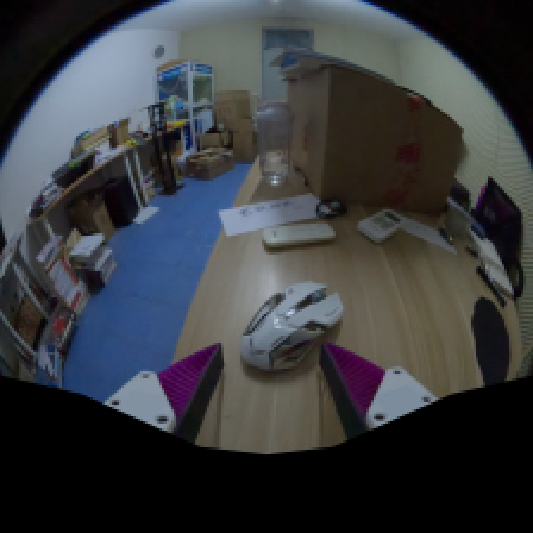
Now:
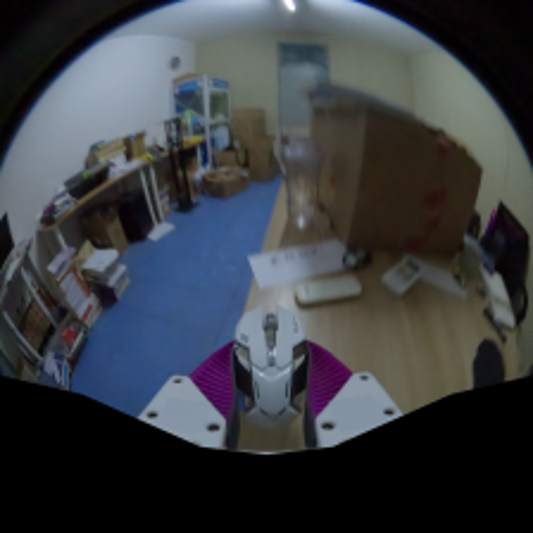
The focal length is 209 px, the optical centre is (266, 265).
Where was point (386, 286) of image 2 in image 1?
[363, 233]
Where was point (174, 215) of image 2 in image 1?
[159, 198]
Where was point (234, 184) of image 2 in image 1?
[218, 164]
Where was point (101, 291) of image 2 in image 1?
[88, 277]
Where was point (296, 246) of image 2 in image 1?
[268, 200]
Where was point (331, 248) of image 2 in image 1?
[304, 201]
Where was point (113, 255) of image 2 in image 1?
[98, 239]
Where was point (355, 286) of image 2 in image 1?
[328, 231]
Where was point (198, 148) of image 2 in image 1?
[182, 132]
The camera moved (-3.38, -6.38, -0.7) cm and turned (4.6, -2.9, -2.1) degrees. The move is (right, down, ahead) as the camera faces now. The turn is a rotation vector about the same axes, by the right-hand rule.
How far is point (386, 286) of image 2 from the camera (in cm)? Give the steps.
Match in image 1: (363, 233)
Lens distortion: too large to triangulate
Estimated depth ≈ 34.8 cm
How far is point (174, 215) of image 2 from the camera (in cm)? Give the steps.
Match in image 1: (159, 198)
Lens distortion: too large to triangulate
Estimated depth ≈ 225.0 cm
